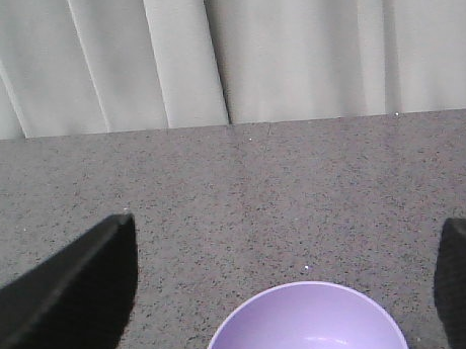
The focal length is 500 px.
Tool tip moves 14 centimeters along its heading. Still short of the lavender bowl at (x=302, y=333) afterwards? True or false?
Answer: True.
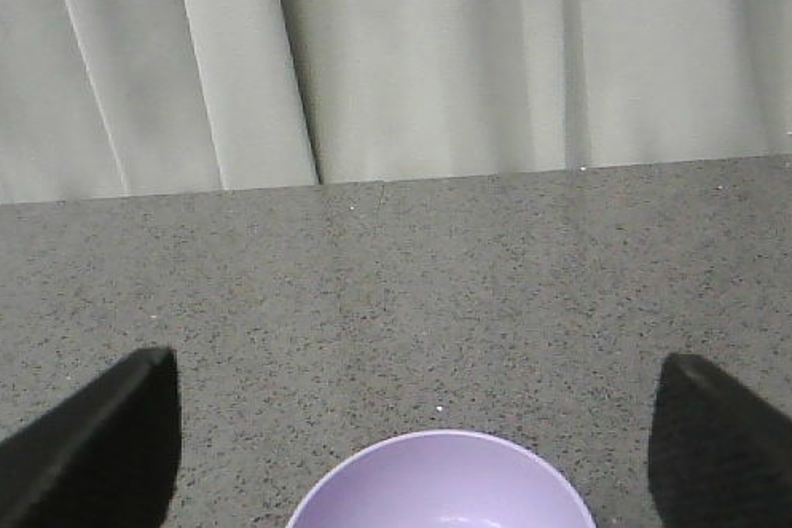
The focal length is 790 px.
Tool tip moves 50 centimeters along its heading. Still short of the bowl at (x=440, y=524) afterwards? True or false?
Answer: False.
